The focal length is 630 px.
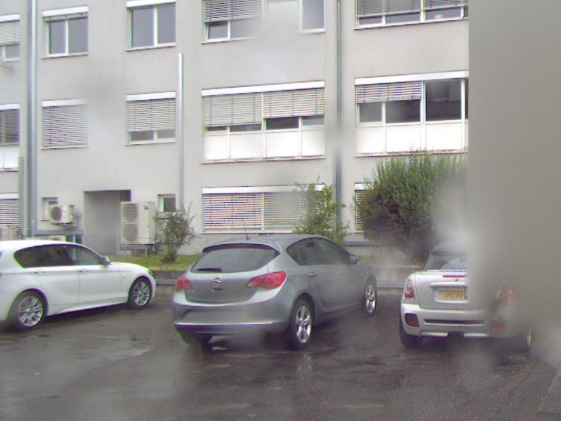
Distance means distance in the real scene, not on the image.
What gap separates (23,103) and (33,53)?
1.72m

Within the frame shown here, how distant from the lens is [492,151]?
17109 millimetres

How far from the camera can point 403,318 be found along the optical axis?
7.78 meters

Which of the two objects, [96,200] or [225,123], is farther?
[96,200]

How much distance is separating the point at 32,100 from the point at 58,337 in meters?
14.3

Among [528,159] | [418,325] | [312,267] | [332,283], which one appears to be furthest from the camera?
[528,159]

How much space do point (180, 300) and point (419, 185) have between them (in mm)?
6605

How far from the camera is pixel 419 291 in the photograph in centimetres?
778

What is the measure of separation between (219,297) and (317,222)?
8697mm

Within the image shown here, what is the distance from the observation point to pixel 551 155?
53.9ft

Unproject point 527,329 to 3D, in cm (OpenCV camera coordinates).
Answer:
(303, 142, 731)

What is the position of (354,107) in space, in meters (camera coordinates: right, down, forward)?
(2.29, -3.03, 19.08)

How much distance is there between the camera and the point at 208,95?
21.1 meters

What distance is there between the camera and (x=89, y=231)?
23553 mm

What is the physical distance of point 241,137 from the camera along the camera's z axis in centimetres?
2079

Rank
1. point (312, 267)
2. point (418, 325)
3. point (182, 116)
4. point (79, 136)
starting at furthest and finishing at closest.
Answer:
point (79, 136) > point (182, 116) > point (312, 267) > point (418, 325)

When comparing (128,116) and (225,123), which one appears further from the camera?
(128,116)

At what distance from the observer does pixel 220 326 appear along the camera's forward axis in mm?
8059

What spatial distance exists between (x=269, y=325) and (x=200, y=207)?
44.1 ft

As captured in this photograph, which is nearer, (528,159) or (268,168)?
(528,159)

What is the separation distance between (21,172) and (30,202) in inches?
44.8

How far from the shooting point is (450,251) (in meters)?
7.76

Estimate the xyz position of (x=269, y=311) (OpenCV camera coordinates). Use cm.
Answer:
(-12, 123, 810)
